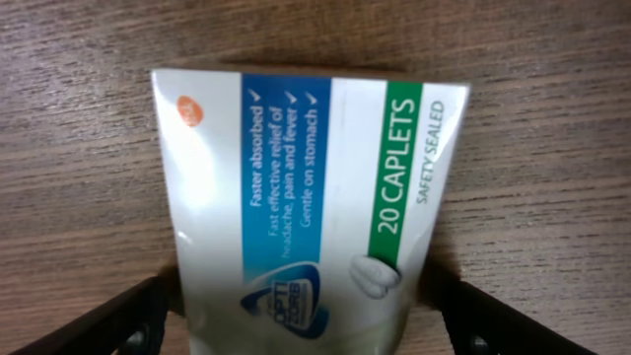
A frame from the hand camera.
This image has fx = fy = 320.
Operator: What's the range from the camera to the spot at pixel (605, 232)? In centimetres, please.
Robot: I'd say 9.0 centimetres.
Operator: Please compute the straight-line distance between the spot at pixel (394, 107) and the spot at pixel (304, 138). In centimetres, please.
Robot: About 1.5 centimetres.
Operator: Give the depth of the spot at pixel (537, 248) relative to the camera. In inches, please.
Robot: Close to 3.6 inches.
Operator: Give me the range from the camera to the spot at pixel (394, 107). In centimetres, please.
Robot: Roughly 5.1 centimetres.
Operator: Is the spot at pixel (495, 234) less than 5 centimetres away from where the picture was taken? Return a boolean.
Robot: False
